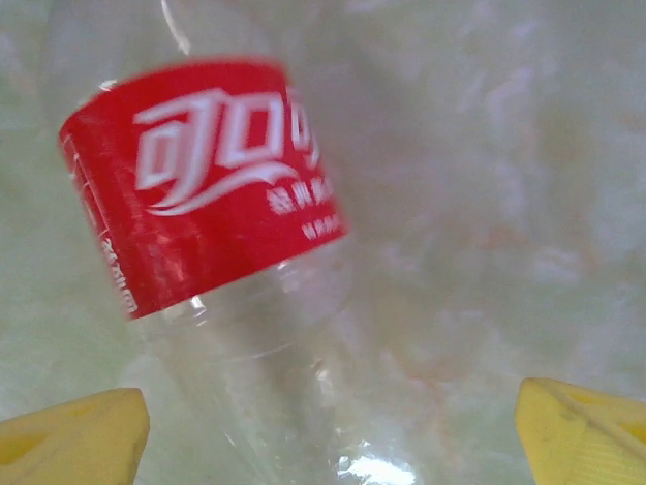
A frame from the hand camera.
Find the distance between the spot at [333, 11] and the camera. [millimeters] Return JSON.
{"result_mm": 147}
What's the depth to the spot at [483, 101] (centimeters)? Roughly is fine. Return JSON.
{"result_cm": 15}
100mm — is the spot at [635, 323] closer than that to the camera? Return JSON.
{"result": false}
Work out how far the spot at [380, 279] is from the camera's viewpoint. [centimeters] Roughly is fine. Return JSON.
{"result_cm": 15}
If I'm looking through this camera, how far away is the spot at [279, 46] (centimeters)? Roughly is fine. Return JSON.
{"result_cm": 14}
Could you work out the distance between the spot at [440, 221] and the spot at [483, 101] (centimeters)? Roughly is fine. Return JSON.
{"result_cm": 5}
